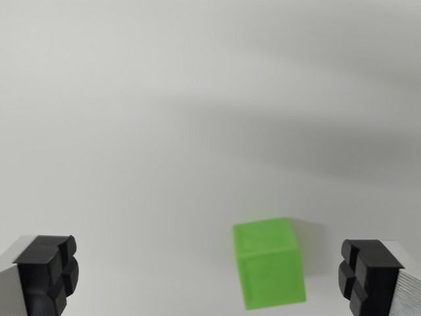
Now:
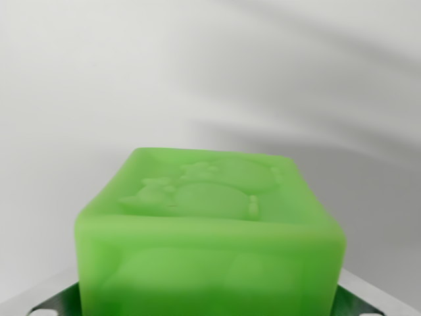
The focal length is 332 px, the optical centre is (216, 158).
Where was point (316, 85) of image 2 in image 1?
[262, 180]
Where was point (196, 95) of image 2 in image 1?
[195, 192]
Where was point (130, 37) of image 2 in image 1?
[155, 168]
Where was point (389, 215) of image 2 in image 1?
[319, 246]
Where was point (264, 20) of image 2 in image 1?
[227, 150]
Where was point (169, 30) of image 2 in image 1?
[176, 162]
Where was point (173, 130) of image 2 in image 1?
[184, 212]
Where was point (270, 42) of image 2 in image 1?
[232, 161]
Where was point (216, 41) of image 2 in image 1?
[202, 164]
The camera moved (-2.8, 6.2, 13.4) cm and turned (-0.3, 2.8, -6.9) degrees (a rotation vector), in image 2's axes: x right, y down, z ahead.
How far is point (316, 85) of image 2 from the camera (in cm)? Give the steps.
Match in image 1: (262, 180)
Lens distortion: small
Without the rotation = (262, 180) rotated by (0.3, -2.8, 6.9) degrees = (243, 183)
Parallax in y = 183 - 85 = 98 px
Pixels from centre = 183 - 158 = 25 px
Depth = (focal length × move down - pixels from centre × move ahead) / parallax = (332 × 6.2 - 25 × 13.4) / 98 = (2058.4 - 335) / 98 = 1723.4 / 98 = 17.6 cm
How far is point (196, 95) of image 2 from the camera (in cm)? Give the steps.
Match in image 1: (195, 192)
Lens distortion: small
Without the rotation = (195, 192) rotated by (0.3, -2.8, 6.9) degrees = (175, 187)
Parallax in y = 187 - 95 = 92 px
Pixels from centre = 187 - 158 = 29 px
Depth = (focal length × move down - pixels from centre × move ahead) / parallax = (332 × 6.2 - 29 × 13.4) / 92 = (2058.4 - 388.6) / 92 = 1669.8 / 92 = 18.1 cm
